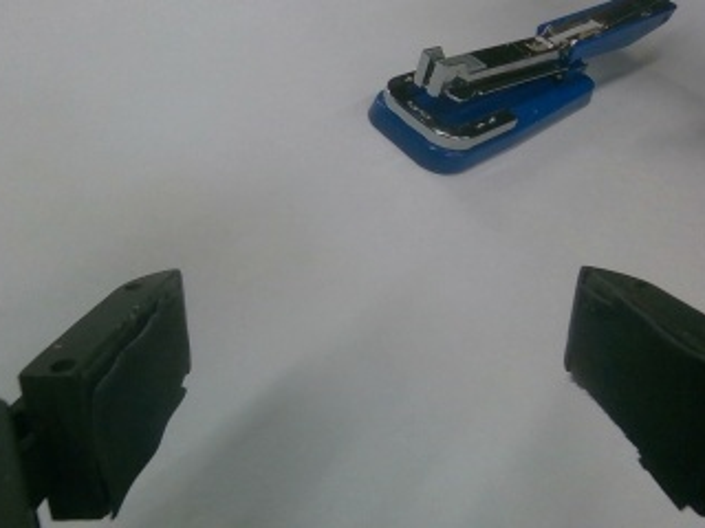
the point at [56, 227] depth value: 16.5 cm
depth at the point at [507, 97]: 24.1 cm
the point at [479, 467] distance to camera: 14.0 cm
